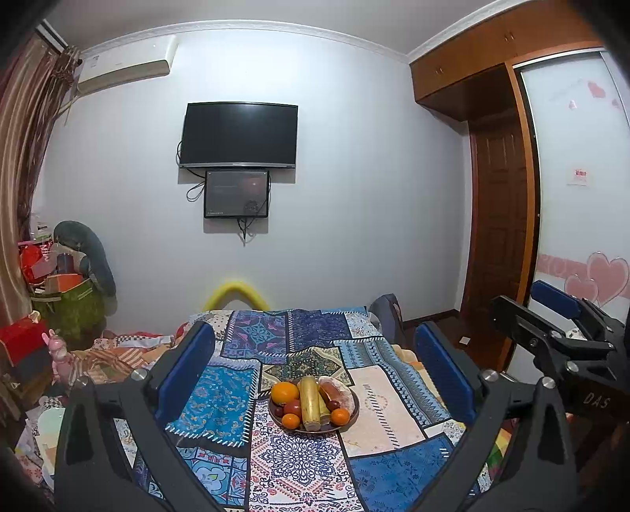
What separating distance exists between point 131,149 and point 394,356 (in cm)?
182.7

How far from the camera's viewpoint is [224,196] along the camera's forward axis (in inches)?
52.31

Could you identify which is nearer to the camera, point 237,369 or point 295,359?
point 237,369

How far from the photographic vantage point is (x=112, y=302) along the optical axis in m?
1.225

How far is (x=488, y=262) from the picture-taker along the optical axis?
1.781m

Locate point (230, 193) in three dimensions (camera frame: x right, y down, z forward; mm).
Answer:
(-500, -355, 1337)

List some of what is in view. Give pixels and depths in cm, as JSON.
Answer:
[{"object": "patchwork bedspread", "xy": [374, 398], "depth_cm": 47.9}, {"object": "smaller screen", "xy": [236, 193], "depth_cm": 134.8}, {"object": "large orange", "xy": [284, 392], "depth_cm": 44.6}, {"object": "dark round plate", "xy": [352, 418], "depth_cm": 41.5}, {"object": "long yellow fruit", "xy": [309, 402], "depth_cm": 38.9}, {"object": "black television", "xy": [238, 136], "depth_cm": 129.8}]

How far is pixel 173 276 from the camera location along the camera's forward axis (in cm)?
136.3

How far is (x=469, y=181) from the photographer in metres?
1.935

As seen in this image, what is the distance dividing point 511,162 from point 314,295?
1980 millimetres

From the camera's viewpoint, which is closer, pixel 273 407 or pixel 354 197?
pixel 273 407

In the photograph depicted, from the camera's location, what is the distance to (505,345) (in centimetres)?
103.8

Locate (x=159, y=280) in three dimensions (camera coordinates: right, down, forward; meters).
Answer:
(-1.018, 0.175, 1.332)

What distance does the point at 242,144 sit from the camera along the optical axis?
1315 mm

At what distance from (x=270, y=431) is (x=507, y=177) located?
2.280 metres

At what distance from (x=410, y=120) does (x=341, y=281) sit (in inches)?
57.35

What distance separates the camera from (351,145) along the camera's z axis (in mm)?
1587

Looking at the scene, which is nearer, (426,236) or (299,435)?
(299,435)
